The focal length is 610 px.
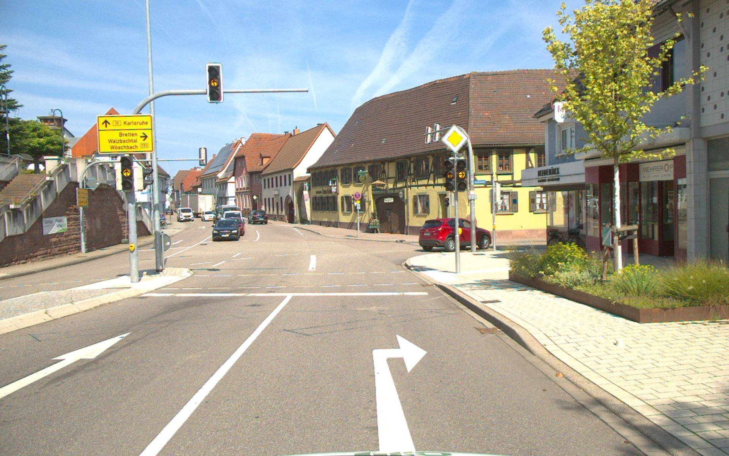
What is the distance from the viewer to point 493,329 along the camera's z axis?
29.4 ft

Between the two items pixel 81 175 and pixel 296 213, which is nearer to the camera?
pixel 81 175

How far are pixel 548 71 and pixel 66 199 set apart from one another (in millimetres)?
30446

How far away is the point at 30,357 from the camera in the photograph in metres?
7.29

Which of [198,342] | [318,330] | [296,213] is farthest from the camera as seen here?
[296,213]

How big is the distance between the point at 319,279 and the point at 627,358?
12195 millimetres

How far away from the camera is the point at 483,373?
6309mm

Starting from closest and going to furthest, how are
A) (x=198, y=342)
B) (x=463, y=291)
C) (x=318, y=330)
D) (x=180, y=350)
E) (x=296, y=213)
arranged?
(x=180, y=350), (x=198, y=342), (x=318, y=330), (x=463, y=291), (x=296, y=213)

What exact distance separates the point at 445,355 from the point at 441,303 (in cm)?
491

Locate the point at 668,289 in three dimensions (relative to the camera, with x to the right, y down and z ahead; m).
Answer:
(4.38, 0.92, 9.02)

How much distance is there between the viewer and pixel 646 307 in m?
8.80

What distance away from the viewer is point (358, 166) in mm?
56688

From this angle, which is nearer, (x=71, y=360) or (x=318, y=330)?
(x=71, y=360)

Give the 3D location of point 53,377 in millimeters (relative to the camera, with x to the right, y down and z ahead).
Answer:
(-3293, 1513, 6374)

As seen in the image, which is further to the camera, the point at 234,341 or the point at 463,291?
the point at 463,291

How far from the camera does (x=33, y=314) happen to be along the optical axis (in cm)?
1010

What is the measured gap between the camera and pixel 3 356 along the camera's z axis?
7436 mm

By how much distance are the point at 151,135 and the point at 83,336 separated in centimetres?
984

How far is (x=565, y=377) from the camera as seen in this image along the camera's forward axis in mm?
6242

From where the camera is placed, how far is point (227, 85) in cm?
1767

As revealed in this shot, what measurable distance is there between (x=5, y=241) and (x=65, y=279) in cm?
740

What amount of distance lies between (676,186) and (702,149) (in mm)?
975

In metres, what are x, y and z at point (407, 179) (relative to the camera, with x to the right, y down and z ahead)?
(3.01, -3.46, 49.75)
